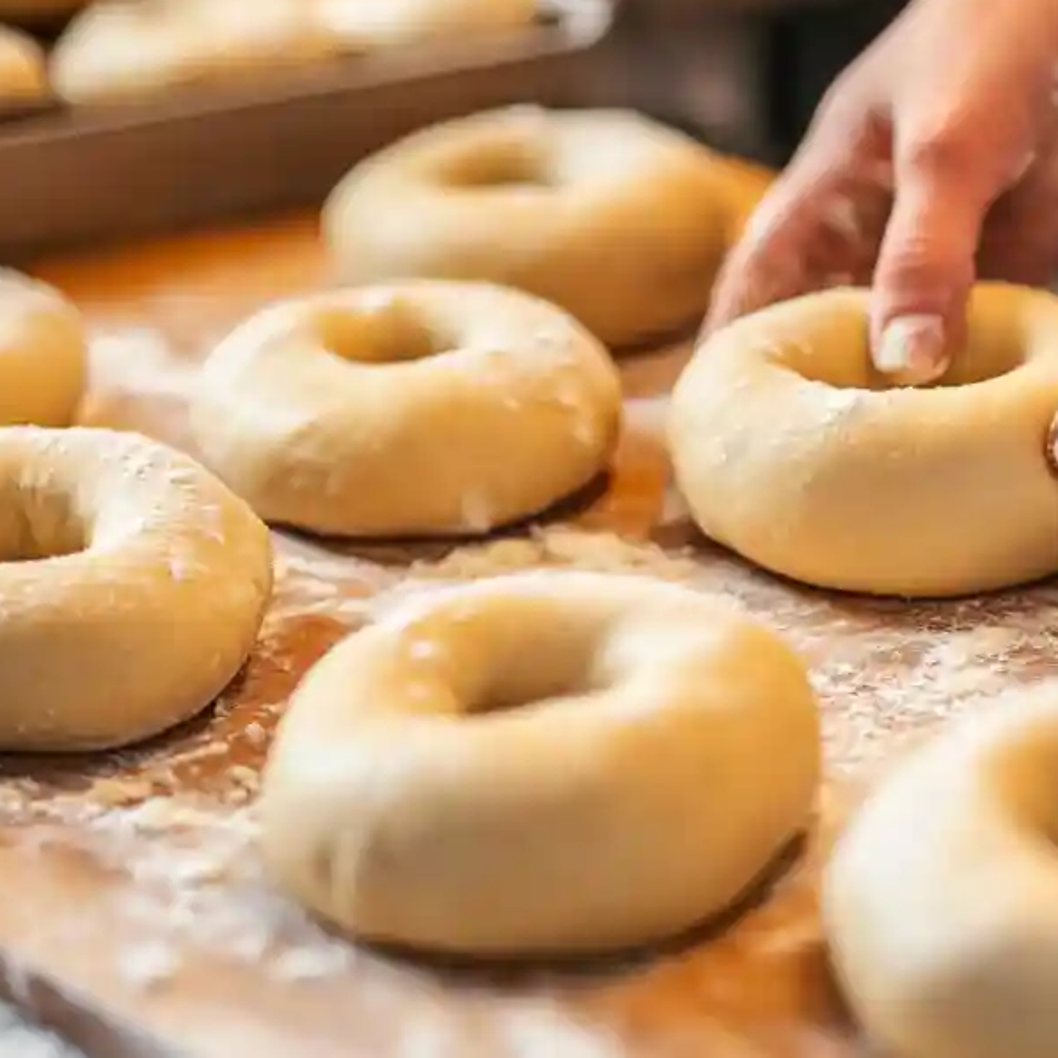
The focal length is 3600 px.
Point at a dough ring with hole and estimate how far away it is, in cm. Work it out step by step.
Location: (544, 765)
Opposite edges: (261, 808), (815, 728)
Span in pixels = sqrt((815 - 261)**2 + (808 - 728)**2) = 560 px
True span ~ 10.3 cm
Distance = focal length * true span / span in pixels = 3600 * 10.3 / 560 = 66.2 cm
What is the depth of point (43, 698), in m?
0.715
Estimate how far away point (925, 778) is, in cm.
64.2
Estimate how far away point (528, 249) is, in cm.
90.2
